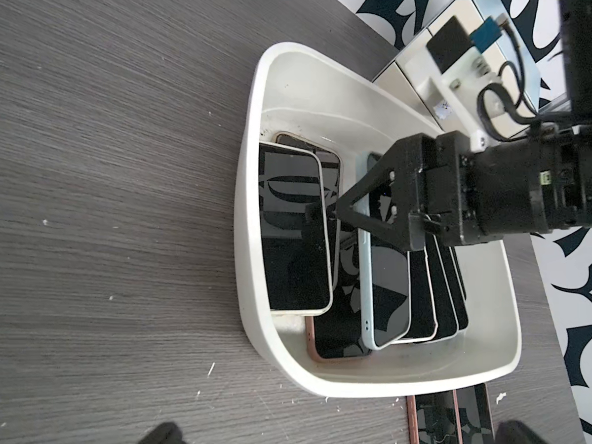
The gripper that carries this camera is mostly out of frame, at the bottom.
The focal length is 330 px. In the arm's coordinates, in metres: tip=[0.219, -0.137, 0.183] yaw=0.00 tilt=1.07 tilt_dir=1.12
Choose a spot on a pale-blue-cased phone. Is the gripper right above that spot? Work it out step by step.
Pale-blue-cased phone: at (387, 288)
Going straight down, the gripper lands at: (172, 431)
Error right in the image ≈ 0.155 m
Error up in the image ≈ 0.112 m
Image right, in the arm's axes = (cos(yaw), sin(yaw)) = (cos(0.00), sin(0.00)) = (1.000, 0.000)
Image up, in the arm's axes = (-sin(yaw), cos(yaw)) = (0.000, 1.000)
Move = error right × image right + error up × image up = 0.155 × (1.000, 0.000) + 0.112 × (0.000, 1.000) = (0.155, 0.112) m
Target = tip + move = (0.219, -0.137) + (0.155, 0.112) = (0.374, -0.025) m
Distance to move = √(0.155² + 0.112²) = 0.191 m
Lined up (within 0.02 m)? 0.191 ≥ 0.02, so no
